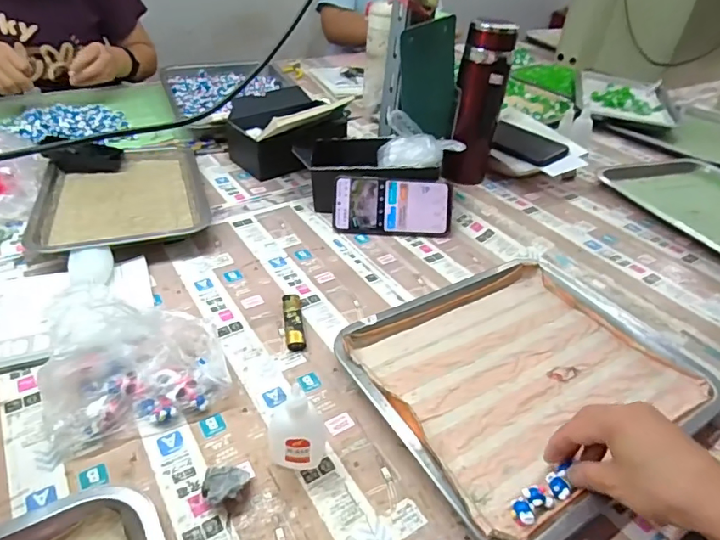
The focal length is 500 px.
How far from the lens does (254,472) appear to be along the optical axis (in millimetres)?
399

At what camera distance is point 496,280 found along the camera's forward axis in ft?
1.94

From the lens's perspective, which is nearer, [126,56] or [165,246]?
[165,246]

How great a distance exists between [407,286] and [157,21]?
218.5cm

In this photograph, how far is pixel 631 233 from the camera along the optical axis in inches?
27.04

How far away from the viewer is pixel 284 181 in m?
0.79

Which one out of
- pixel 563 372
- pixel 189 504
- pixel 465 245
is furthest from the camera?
pixel 465 245

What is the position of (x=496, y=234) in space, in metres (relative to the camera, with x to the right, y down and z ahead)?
(0.188, -0.049, 0.688)

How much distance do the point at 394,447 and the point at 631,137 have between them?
0.81 metres

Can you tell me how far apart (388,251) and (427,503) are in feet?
1.11

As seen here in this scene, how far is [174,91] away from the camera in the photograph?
973 millimetres

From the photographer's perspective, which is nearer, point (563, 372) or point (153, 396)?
point (153, 396)

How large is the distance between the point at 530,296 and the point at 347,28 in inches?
42.17

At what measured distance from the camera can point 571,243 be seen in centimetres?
65.8

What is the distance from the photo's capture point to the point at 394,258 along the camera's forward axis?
0.64 meters

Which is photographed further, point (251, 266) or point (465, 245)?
point (465, 245)

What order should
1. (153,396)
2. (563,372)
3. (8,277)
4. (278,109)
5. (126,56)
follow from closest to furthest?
(153,396) < (563,372) < (8,277) < (278,109) < (126,56)

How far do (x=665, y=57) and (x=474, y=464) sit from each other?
1178mm

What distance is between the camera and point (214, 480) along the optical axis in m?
0.37

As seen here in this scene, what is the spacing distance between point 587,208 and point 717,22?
0.80m

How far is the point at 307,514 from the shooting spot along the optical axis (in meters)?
0.38

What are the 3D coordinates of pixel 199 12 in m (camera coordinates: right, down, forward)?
(-0.725, -1.167, 2.251)

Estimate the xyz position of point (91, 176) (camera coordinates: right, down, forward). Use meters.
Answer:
(-0.406, -0.142, 0.750)
